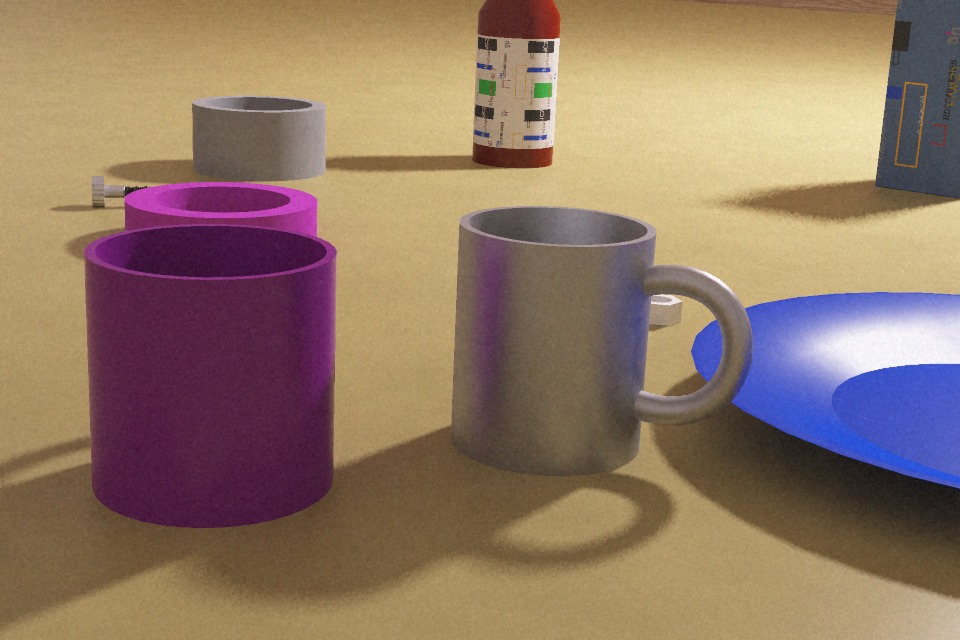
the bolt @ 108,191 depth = 84 cm
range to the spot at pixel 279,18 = 265 cm
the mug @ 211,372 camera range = 39 cm
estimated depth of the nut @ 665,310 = 64 cm
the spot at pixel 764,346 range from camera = 56 cm
